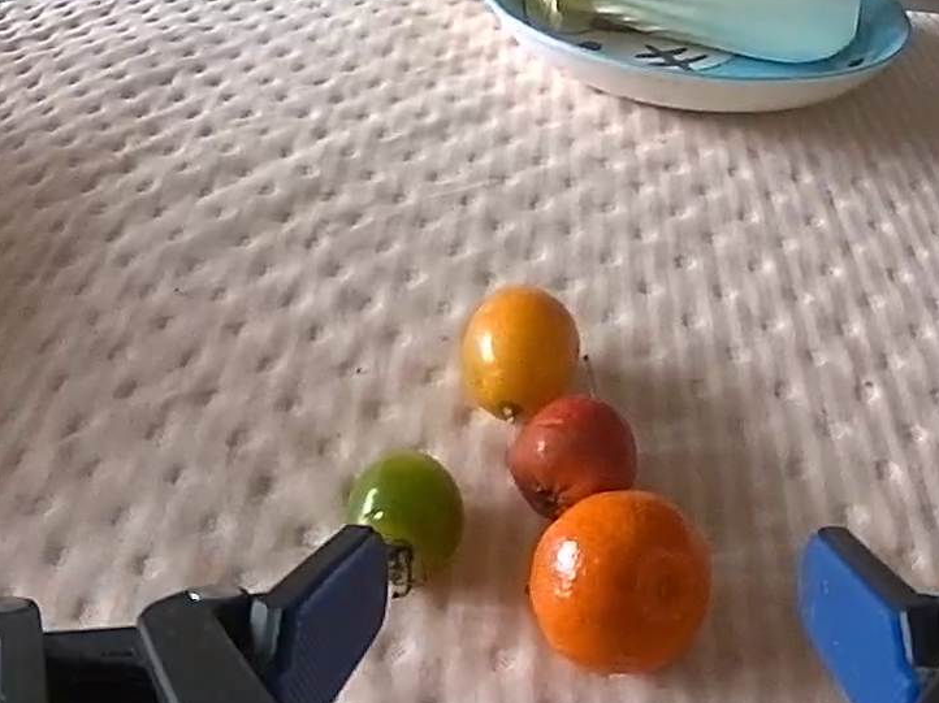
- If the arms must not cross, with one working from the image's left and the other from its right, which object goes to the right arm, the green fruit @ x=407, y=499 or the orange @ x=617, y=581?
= the orange
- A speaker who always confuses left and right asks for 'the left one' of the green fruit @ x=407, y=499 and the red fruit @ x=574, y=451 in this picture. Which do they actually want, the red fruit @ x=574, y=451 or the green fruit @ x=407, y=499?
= the red fruit
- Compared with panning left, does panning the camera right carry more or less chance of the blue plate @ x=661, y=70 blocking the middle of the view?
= more
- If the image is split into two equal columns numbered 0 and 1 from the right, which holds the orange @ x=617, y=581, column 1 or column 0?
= column 0
